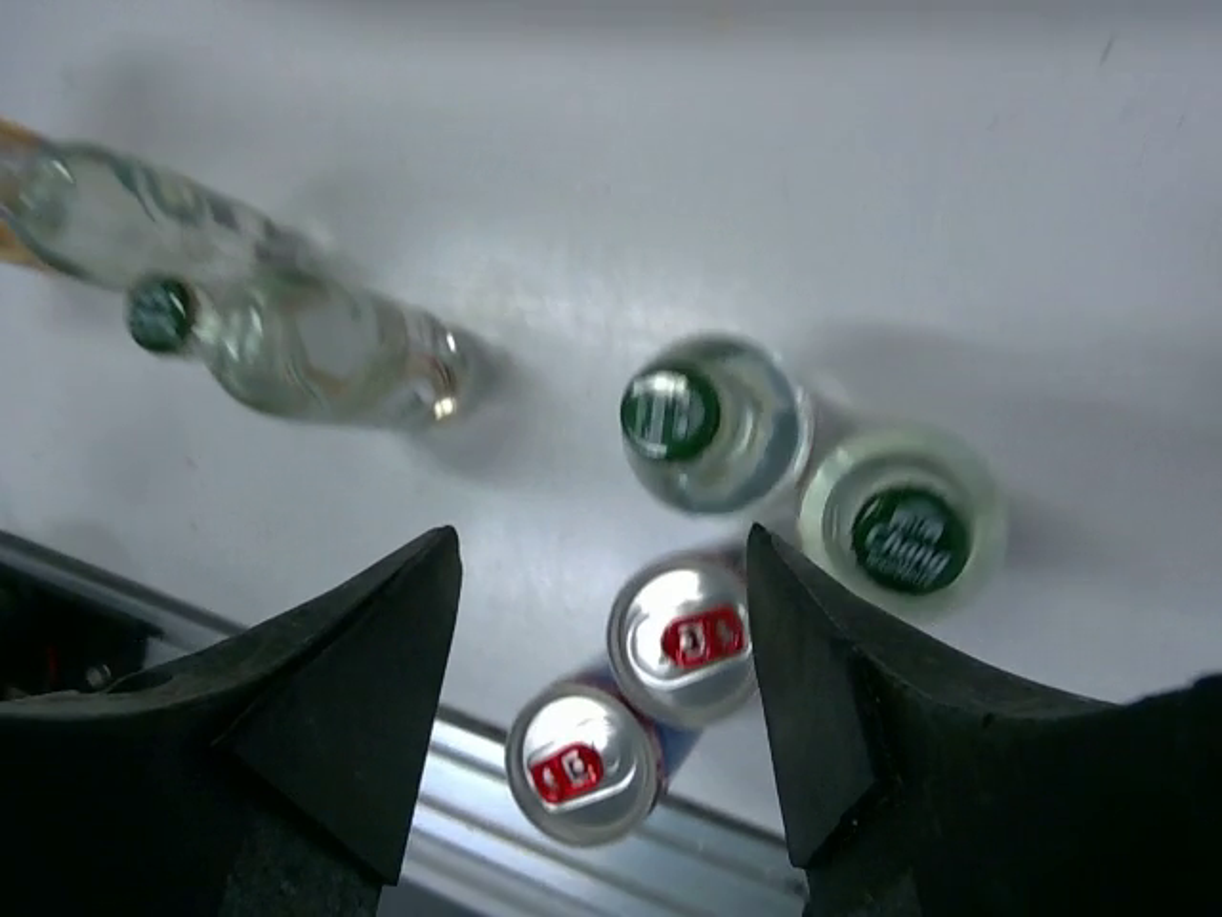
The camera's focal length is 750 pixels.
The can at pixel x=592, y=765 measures 5.2 cm across.
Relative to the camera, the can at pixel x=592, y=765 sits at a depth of 23.5 cm.
